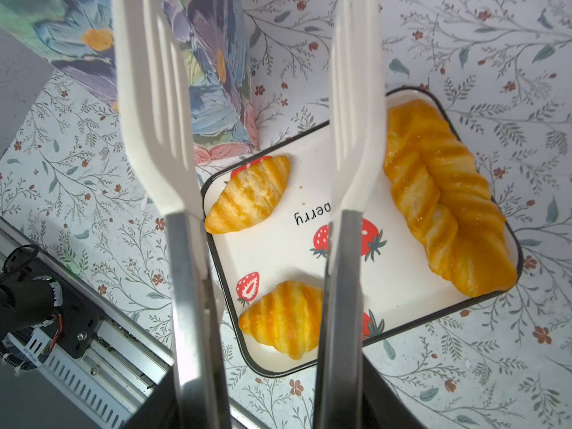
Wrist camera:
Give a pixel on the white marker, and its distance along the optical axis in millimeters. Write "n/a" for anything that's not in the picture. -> n/a
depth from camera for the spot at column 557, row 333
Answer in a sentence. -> The spot at column 557, row 333 sits about 292 mm away.
